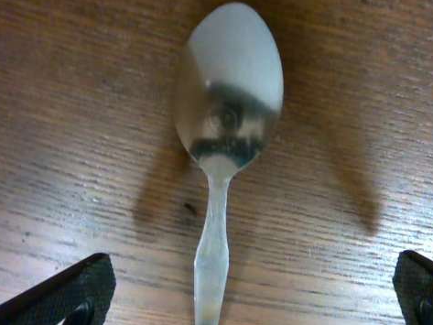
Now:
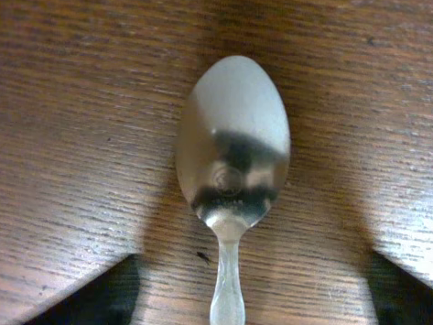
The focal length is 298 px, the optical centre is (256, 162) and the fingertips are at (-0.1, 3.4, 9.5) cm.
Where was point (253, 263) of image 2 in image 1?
[238, 217]
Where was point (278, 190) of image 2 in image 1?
[267, 141]
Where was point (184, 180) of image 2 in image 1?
[178, 123]
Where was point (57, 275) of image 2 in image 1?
[41, 221]
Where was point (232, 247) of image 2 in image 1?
[221, 191]
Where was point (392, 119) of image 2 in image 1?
[379, 79]
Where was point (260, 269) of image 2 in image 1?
[245, 223]
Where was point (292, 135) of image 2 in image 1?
[285, 87]
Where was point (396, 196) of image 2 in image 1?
[378, 156]
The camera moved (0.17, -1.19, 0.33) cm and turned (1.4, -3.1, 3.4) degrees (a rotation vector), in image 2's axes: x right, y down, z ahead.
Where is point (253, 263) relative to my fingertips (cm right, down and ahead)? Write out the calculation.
Same point in image 1: (238, 217)
Lens distortion: small
Corrected for the turn = (238, 217) rotated by (-1.4, 3.1, -3.4) degrees = (258, 225)
Shift in y = 225 − 263 = -38 px
Pixels from centre = 225 − 162 = 63 px
Depth = (focal length × move down − pixels from centre × move ahead) ÷ shift = (298 × (-1.19) − 63 × 0.33) ÷ (-38) = (-354.62 − 20.79) ÷ (-38) = -375.41 ÷ (-38) = 9.9 cm
Right of the camera = (x − centre x) × depth ÷ focal length = (253 − 256) × 9.9 ÷ 298 = -0.1 cm
Down from the camera = (y − centre y) × depth ÷ focal length = (263 − 162) × 9.9 ÷ 298 = 3.4 cm
Offset = (right, down, depth) − fingertips = (-0.1, 3.4, 9.9) − (-0.1, 3.4, 9.5) = (0.0, 0.0, 0.4) cm
Between the fingers? yes
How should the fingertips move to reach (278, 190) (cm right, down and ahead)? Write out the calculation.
Same point in image 1: (267, 141)
Lens distortion: small
Corrected for the turn = (267, 141) rotated by (-1.4, 3.1, -3.4) degrees = (282, 147)
Shift in y = 147 − 190 = -43 px
Pixels from centre = 147 − 162 = -15 px
Depth = (focal length × move down − pixels from centre × move ahead) ÷ shift = (298 × (-1.19) − (-15) × 0.33) ÷ (-43) = (-354.62 − (-4.95)) ÷ (-43) = -349.67 ÷ (-43) = 8.1 cm
Right of the camera = (x − centre x) × depth ÷ focal length = (278 − 256) × 8.1 ÷ 298 = 0.6 cm
Down from the camera = (y − centre y) × depth ÷ focal length = (190 − 162) × 8.1 ÷ 298 = 0.8 cm
Offset = (right, down, depth) − fingertips = (0.6, 0.8, 8.1) − (-0.1, 3.4, 9.5) = (0.7, -2.6, -1.4) cm
Between the fingers? no
